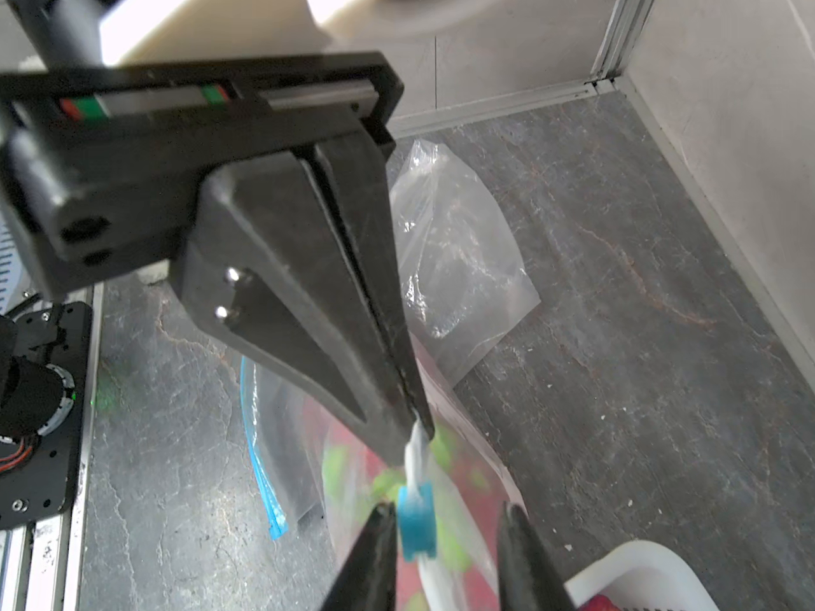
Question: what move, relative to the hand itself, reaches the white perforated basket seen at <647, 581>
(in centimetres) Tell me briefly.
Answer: The fingertips need to go 13.2 cm to the right, 21.7 cm down and 11.5 cm forward.

